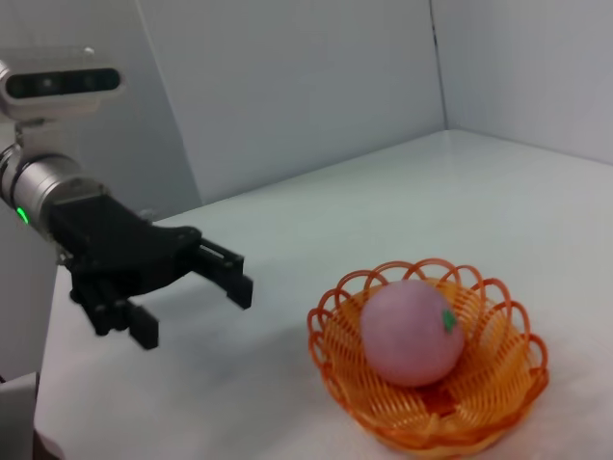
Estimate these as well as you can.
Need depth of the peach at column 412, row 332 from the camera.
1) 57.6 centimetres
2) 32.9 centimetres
2
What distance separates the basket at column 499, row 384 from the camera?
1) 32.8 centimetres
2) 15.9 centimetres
1
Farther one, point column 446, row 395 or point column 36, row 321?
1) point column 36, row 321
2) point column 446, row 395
1
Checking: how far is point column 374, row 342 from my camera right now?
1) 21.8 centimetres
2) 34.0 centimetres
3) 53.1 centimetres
2
